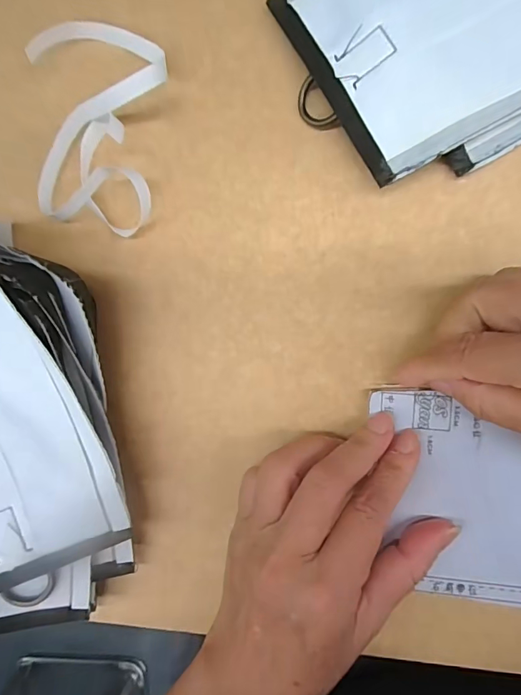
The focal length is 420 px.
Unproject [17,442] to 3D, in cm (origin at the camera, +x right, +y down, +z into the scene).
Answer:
(-12.6, 4.9, 22.0)

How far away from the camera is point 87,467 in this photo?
0.220 m

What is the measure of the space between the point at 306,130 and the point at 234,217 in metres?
0.062

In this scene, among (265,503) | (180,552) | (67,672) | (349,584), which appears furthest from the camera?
(67,672)

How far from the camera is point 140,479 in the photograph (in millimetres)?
255

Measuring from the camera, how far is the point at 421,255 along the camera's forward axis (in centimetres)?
22.9

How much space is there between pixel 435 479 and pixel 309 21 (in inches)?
9.75

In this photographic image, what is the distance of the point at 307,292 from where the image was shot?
0.239 metres

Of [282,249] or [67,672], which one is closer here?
[282,249]

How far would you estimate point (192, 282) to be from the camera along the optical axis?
0.809ft

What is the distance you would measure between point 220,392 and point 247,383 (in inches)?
0.64

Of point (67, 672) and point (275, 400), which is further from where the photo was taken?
point (67, 672)

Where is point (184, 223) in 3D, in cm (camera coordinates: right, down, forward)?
(-4.4, -7.2, 24.6)

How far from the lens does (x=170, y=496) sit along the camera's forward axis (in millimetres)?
252

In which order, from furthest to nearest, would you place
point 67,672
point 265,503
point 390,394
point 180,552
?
point 67,672 → point 180,552 → point 390,394 → point 265,503

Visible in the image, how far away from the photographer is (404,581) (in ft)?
0.672

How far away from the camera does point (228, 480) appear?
0.810ft

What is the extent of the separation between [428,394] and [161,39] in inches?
9.80

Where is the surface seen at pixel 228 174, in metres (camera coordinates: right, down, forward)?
(-0.018, -0.099, 0.243)

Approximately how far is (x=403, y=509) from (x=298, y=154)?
0.202 metres

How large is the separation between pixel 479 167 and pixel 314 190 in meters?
0.085

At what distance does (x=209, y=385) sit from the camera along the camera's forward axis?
24.8 cm

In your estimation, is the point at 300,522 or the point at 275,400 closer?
the point at 300,522
